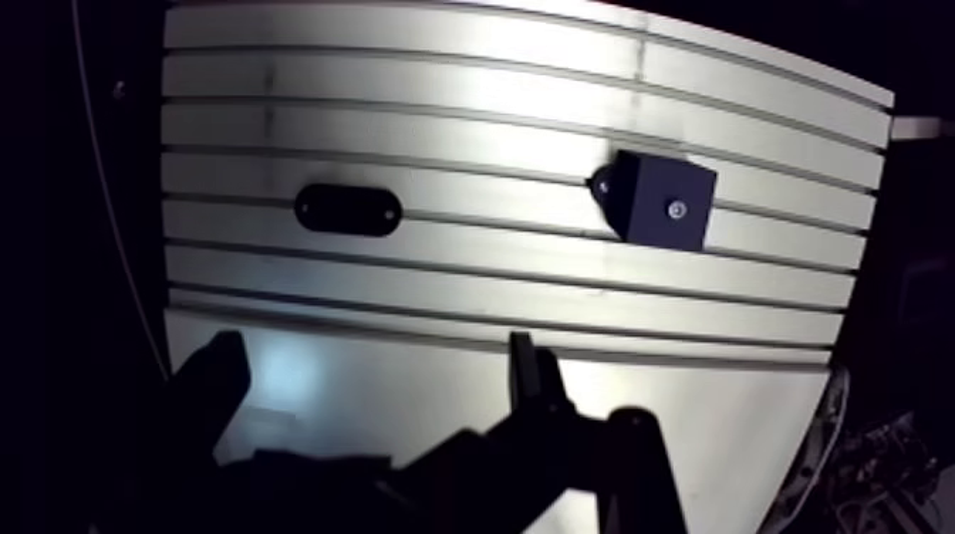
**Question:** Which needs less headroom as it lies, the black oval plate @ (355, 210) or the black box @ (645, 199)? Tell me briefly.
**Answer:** The black oval plate is less tall.

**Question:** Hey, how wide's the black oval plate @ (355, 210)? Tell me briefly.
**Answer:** Best guess: 44 millimetres.

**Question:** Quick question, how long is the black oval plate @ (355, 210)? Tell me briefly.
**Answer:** Maybe 103 millimetres.

